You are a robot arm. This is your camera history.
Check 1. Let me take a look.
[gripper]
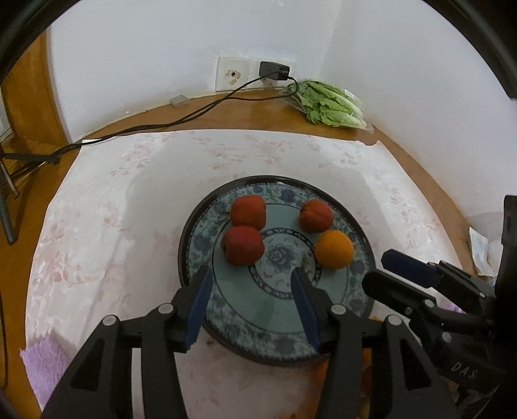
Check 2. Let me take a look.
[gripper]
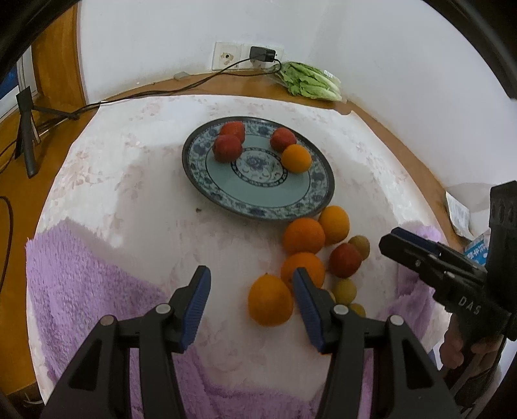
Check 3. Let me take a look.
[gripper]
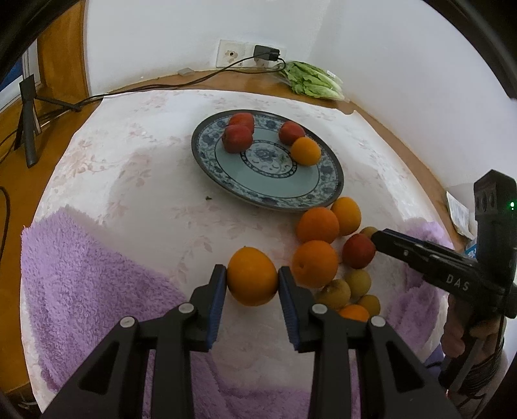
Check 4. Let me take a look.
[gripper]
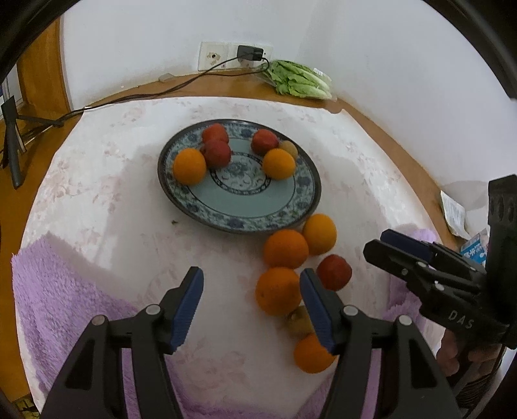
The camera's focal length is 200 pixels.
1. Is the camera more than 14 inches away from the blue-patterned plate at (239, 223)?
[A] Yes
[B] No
[B] No
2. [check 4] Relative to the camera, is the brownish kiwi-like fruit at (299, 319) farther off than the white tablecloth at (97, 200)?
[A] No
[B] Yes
[A] No
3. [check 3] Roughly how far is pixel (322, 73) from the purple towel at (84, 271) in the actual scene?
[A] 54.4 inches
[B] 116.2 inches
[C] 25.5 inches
[C] 25.5 inches
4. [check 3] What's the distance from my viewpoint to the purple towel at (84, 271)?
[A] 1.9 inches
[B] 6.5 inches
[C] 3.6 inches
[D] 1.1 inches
[C] 3.6 inches
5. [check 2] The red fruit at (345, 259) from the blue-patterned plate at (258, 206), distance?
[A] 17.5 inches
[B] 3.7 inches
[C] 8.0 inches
[B] 3.7 inches
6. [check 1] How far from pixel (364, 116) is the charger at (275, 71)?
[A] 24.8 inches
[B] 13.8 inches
[B] 13.8 inches
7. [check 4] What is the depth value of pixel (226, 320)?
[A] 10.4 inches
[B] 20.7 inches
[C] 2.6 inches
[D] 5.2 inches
[D] 5.2 inches
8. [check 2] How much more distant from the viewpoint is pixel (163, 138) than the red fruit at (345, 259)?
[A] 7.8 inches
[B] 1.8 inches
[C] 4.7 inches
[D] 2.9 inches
[D] 2.9 inches
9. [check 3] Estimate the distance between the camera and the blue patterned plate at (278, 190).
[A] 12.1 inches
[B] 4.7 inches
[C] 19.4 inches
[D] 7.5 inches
[D] 7.5 inches
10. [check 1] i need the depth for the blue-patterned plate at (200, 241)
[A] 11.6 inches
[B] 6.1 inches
[B] 6.1 inches
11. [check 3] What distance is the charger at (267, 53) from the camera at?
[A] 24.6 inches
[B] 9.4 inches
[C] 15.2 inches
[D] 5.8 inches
[C] 15.2 inches
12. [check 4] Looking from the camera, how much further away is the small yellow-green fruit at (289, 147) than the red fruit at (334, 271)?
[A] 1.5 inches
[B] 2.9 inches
[B] 2.9 inches
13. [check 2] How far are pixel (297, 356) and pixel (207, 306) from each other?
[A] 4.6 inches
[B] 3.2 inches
[B] 3.2 inches
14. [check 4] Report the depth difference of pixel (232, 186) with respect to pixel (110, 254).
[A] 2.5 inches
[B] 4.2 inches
[A] 2.5 inches
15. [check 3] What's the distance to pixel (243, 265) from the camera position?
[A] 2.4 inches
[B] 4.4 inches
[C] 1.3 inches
[B] 4.4 inches
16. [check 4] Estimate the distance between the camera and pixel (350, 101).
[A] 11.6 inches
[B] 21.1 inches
[B] 21.1 inches
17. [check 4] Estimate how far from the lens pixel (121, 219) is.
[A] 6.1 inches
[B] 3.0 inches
[A] 6.1 inches
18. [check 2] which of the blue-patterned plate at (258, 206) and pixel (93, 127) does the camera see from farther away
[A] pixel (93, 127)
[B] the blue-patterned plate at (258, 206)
[A] pixel (93, 127)
